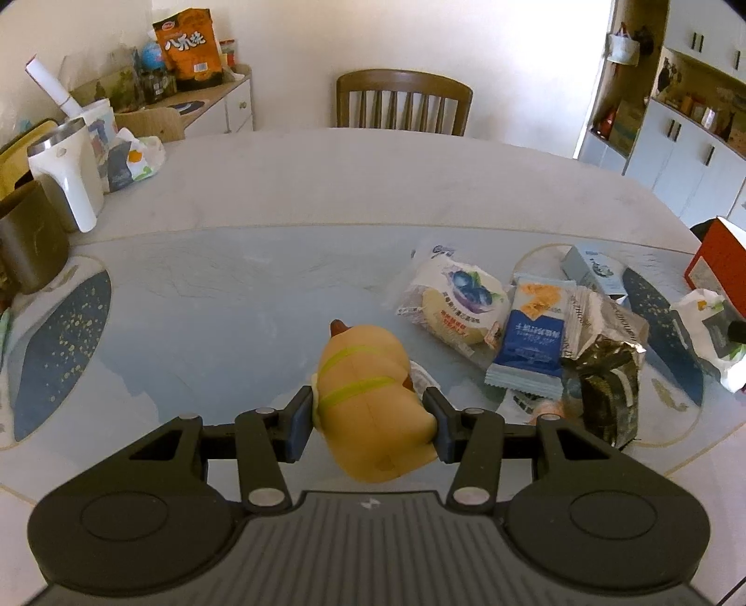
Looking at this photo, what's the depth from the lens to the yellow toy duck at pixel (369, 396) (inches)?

4.8 inches

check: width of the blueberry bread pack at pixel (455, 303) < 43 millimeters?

no

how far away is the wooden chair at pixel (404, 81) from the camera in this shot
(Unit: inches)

38.1 inches

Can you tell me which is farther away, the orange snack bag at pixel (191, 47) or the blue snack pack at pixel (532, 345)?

the orange snack bag

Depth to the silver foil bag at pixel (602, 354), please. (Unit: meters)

0.201 meters

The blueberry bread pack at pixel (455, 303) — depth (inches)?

8.8 inches

